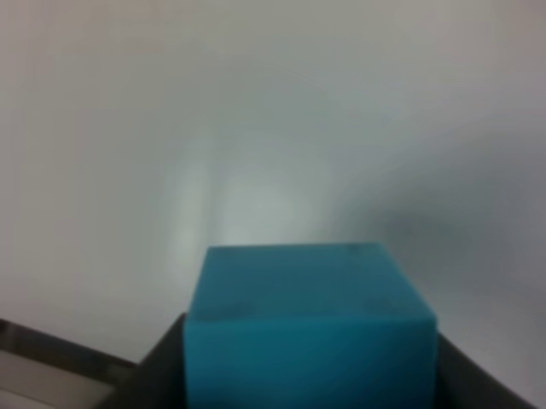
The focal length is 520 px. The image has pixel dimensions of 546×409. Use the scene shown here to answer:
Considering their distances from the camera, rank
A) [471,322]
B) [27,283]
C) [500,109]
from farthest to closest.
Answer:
[27,283] > [500,109] > [471,322]

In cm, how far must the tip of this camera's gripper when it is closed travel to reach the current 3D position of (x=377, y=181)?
17.9

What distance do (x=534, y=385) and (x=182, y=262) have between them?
236 mm

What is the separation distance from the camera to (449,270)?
28.0 cm

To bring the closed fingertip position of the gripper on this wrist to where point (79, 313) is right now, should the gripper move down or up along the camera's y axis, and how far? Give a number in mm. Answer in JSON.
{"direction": "down", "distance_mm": 35}

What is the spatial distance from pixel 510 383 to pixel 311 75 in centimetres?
22.2

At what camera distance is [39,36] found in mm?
319

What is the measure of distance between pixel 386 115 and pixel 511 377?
0.674 ft

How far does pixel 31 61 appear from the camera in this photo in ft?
1.05

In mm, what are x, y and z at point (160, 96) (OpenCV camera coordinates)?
(-67, -63, 304)

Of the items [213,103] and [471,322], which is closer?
[471,322]

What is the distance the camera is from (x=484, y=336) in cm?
10.6

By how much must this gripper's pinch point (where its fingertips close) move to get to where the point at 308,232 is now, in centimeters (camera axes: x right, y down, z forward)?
(1.6, -1.5, 17.1)

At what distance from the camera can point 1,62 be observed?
0.32 metres

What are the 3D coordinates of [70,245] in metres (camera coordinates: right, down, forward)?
(-0.123, 0.024, 0.314)

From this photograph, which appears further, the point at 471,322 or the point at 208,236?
the point at 208,236

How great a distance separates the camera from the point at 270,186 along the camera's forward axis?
0.966 feet

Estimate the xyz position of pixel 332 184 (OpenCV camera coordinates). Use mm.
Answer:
(32, -12, 289)

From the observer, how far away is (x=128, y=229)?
1.011 ft

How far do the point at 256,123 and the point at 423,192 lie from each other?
10.0 cm

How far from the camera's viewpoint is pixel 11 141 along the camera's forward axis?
1.053 feet

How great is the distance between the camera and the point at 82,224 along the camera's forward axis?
313 millimetres

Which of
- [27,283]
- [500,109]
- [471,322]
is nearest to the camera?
[471,322]

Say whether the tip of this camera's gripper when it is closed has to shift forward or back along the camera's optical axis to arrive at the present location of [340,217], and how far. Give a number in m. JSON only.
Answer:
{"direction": "forward", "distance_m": 0.168}

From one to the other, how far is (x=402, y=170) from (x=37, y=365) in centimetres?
24.4

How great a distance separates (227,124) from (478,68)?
0.455ft

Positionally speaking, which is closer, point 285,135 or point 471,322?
point 471,322
